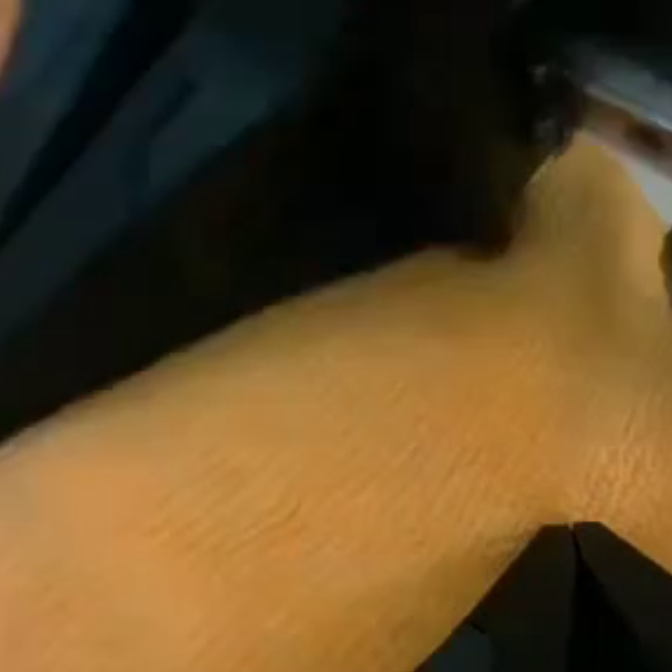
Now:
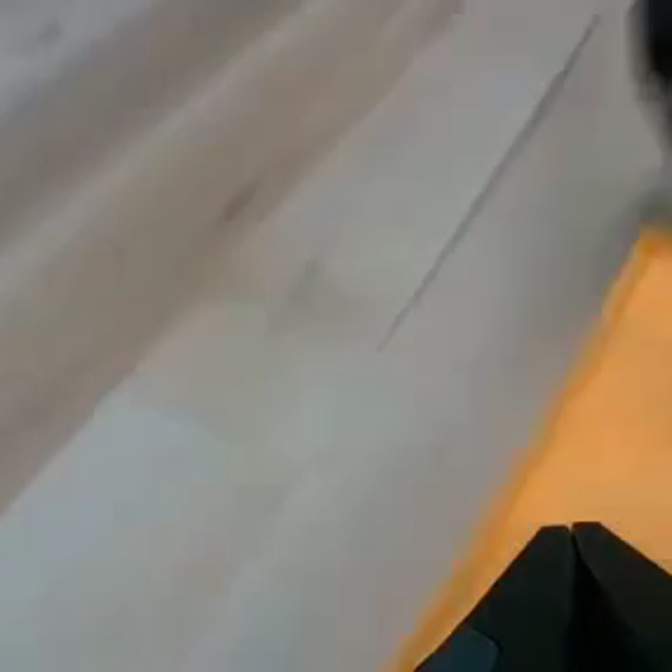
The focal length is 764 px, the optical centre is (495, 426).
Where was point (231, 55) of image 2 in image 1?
out of view
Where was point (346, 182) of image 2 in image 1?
out of view
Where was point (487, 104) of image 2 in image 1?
out of view
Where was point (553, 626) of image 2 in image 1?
on the gripper
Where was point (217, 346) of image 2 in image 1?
out of view
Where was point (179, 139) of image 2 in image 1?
out of view
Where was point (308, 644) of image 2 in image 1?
out of view
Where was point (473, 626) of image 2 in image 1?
on the gripper
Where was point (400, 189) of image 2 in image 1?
out of view
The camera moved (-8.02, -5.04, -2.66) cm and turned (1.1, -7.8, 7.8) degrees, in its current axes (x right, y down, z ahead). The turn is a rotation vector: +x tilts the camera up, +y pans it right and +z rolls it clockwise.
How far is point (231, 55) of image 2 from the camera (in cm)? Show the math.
Match in image 1: out of view, so can't triangulate
Depth by eye: about 23.0 cm
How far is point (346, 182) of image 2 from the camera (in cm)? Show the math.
Match in image 1: out of view, so can't triangulate
Depth by eye: about 20.6 cm
